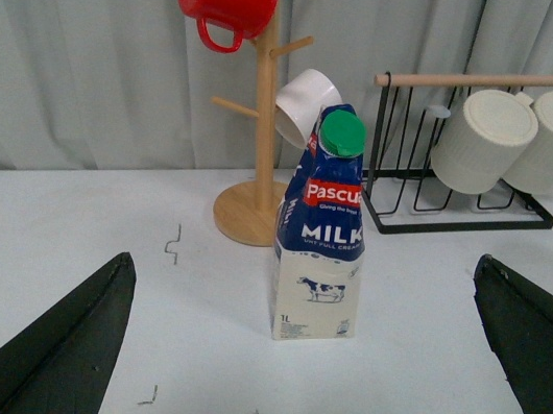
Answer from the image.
Input: Tell me how far into the scene the small white mug at (486, 135) sits, measured from the camera. A rough figure will do.
Output: Depth: 41 cm.
Input: How wide should I open the fingers to get around the small white mug at (486, 135)? A rough figure will do.
Output: Just about 8 cm.
Input: What would the small white mug at (486, 135) measure tip to tip? A rough figure will do.
Output: Estimated 13 cm.
